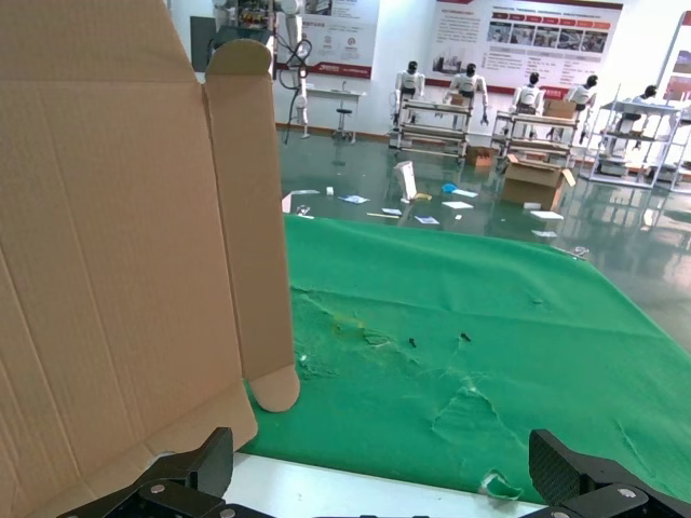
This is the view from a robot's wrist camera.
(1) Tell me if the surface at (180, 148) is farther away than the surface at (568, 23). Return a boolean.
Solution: False
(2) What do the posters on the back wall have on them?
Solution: They have printed text and pictures on a pale background with red bands.
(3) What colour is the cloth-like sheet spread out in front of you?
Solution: It is green.
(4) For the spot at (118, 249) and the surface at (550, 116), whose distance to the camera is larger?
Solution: That's the surface at (550, 116).
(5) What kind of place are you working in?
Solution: You're in a large indoor workspace with a shiny floor, with humanoid robots standing near racks at the back.
